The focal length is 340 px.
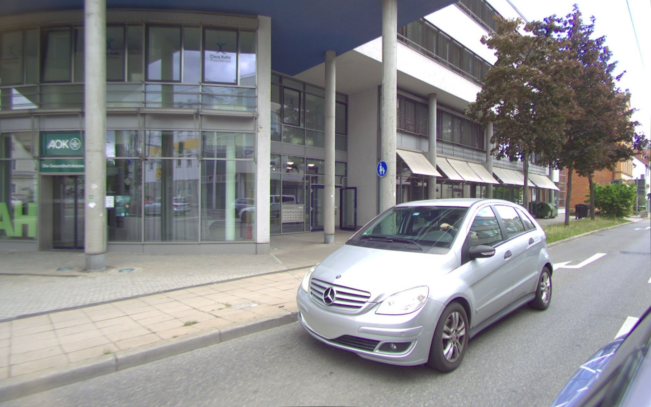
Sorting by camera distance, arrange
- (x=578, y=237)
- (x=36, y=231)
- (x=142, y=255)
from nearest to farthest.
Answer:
1. (x=142, y=255)
2. (x=36, y=231)
3. (x=578, y=237)

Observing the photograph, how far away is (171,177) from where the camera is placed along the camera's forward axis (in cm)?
1056

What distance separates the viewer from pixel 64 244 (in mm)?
11297

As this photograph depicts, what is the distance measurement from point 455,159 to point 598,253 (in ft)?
34.2

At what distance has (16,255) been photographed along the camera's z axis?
9.44 metres

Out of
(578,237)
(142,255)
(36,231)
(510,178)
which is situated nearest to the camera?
(142,255)

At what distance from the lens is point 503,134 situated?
14.1 m

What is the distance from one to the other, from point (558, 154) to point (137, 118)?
21360 millimetres

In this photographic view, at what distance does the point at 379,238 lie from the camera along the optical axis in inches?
166

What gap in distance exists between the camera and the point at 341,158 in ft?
58.3

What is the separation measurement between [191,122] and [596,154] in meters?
21.3

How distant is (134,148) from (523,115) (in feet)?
49.4

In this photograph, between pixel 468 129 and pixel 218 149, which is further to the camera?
pixel 468 129

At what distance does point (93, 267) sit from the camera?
7.66 m

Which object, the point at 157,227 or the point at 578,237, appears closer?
the point at 157,227

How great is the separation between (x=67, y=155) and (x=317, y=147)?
9.95m

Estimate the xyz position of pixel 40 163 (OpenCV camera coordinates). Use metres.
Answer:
(-8.46, -1.05, 10.16)

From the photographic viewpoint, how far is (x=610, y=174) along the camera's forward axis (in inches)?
1571

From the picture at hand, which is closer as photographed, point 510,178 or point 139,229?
point 139,229

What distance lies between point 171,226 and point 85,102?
416 centimetres

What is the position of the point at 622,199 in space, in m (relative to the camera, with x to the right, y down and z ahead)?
(26.31, 0.02, 29.40)

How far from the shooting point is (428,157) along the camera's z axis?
58.2 feet

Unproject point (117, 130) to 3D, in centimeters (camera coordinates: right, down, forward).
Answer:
(-617, -200, 1021)
